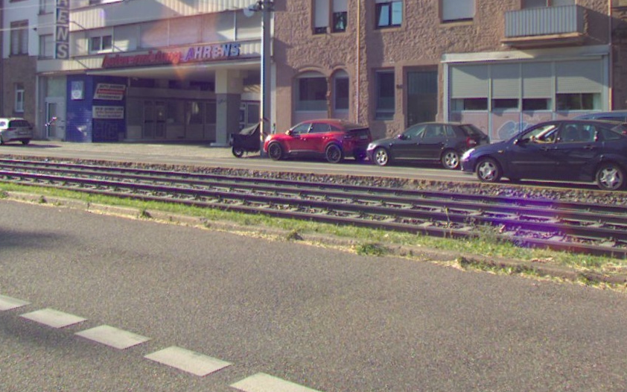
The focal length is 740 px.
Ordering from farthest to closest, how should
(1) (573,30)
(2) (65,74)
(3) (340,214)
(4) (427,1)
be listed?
1. (2) (65,74)
2. (4) (427,1)
3. (1) (573,30)
4. (3) (340,214)

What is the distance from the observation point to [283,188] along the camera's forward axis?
15337mm

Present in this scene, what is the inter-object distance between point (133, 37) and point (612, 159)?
29824 mm

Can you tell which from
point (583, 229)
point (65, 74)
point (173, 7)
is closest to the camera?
point (583, 229)

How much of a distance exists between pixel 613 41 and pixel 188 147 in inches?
872

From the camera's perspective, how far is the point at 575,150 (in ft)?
52.2

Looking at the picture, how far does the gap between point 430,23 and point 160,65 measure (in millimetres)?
15739

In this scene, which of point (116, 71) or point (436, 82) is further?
point (116, 71)

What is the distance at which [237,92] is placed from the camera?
3817 cm

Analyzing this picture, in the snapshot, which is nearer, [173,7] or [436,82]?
[436,82]

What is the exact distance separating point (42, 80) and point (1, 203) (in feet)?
120

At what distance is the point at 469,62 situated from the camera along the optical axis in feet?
90.4

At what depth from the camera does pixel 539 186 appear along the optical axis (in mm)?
16766

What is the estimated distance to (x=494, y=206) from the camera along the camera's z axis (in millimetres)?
12616

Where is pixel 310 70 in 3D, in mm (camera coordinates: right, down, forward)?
(-142, -5340, 32239)

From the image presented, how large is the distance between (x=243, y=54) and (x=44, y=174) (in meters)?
15.7

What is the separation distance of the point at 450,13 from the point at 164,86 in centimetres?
2380

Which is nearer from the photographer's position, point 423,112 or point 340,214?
point 340,214

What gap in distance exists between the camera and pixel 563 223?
38.5ft

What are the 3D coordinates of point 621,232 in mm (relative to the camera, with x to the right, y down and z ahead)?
(3889, 425, 9893)

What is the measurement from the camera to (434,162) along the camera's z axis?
77.7ft

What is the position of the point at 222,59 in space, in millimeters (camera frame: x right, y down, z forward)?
(-4411, -6350, 35148)

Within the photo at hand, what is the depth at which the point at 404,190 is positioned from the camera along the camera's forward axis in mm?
16323
